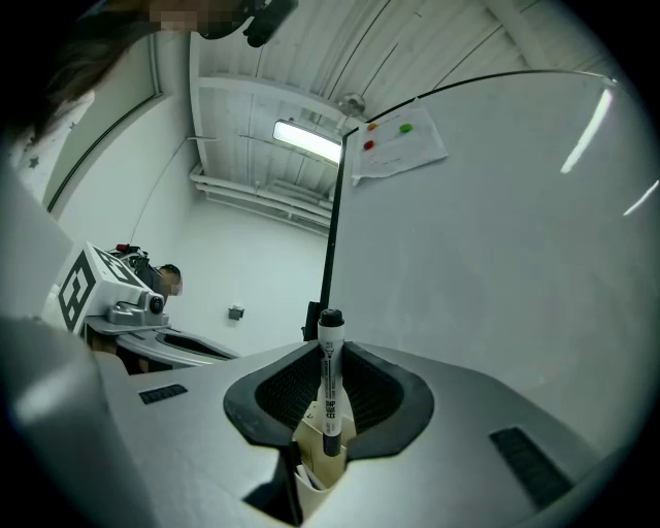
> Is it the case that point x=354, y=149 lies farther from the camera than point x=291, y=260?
No
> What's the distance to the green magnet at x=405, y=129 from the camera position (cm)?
Maybe 27.5 cm.
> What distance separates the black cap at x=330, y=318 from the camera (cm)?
It's about 9.5 cm away.
